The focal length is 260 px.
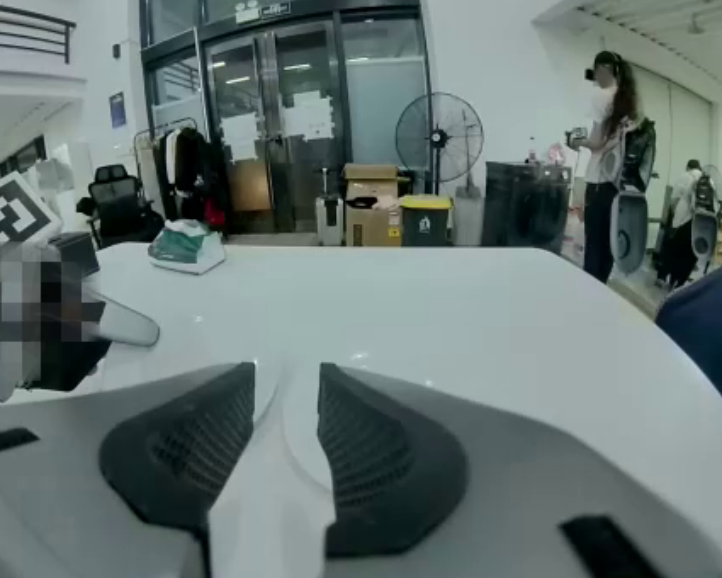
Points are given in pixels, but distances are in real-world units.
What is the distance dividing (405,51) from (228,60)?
2.034m

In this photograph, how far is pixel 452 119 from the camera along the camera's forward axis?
7.115ft

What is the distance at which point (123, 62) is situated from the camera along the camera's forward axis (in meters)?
1.445

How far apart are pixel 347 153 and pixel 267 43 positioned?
5.237ft

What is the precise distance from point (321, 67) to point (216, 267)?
2.839m

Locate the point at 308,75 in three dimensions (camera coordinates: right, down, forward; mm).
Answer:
(-451, -2283, 2140)

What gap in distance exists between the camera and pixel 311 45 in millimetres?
1966

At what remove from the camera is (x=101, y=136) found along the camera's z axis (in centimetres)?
186.0

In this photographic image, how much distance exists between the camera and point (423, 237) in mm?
2130

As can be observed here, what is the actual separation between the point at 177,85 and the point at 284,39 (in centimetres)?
153.1

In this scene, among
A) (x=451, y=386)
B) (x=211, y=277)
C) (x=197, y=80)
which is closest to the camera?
(x=451, y=386)

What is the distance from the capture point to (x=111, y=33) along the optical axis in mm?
1179

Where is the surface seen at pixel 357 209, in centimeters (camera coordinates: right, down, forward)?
(-1.3, -65.4, 209.2)

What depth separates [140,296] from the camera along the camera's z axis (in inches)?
13.02

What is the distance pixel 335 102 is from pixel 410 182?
1248 mm

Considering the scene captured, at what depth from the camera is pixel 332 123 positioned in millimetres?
2412

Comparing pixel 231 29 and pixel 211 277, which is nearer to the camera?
pixel 211 277

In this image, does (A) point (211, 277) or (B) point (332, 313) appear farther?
(A) point (211, 277)

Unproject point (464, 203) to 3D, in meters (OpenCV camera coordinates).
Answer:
(1.045, -0.800, 2.449)

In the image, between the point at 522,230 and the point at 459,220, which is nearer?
the point at 522,230

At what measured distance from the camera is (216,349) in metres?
0.260

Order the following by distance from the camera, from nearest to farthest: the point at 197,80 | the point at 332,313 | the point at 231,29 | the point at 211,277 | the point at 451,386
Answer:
1. the point at 451,386
2. the point at 332,313
3. the point at 211,277
4. the point at 231,29
5. the point at 197,80

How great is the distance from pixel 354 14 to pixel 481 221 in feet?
8.472
